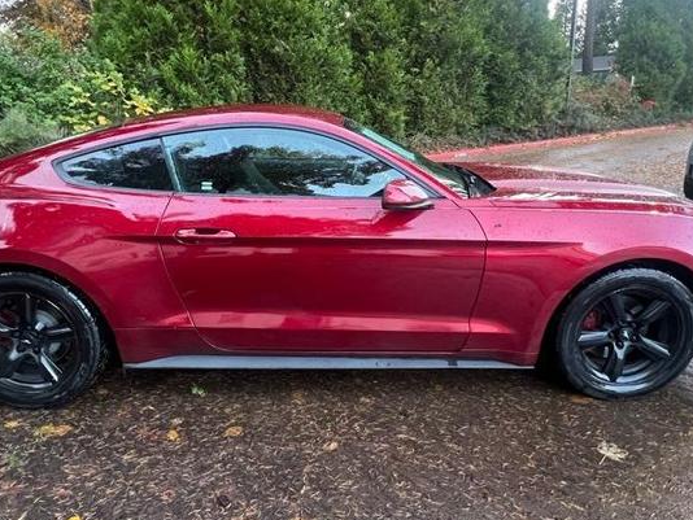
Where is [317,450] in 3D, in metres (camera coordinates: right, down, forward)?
(-0.13, 0.82, 2.55)

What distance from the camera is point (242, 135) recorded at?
8.84ft

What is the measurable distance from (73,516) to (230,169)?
5.03ft

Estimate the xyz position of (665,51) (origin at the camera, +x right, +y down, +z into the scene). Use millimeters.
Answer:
(10677, -7060, 19493)

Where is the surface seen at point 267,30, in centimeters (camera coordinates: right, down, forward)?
(-115, -335, 817)

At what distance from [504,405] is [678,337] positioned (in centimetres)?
90

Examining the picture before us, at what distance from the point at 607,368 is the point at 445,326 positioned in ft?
2.87

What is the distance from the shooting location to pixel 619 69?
19749 mm

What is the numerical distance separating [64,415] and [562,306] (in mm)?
2432

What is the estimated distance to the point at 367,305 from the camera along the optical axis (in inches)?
107

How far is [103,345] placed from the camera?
2.76 metres

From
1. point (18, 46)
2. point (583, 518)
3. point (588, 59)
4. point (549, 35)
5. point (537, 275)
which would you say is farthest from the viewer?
point (588, 59)

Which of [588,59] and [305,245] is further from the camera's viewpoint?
[588,59]

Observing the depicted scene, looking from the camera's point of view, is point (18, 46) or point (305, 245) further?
point (18, 46)

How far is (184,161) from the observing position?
105 inches

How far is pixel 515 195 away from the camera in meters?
2.86

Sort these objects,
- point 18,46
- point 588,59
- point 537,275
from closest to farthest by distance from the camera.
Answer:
point 537,275 → point 18,46 → point 588,59

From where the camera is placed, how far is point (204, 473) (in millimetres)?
2392

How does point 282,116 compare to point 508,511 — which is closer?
point 508,511

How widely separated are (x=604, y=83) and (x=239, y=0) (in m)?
14.8

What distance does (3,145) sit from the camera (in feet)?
20.3

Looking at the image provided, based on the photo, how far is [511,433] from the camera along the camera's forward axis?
2.70m

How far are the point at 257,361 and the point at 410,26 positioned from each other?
31.6 ft
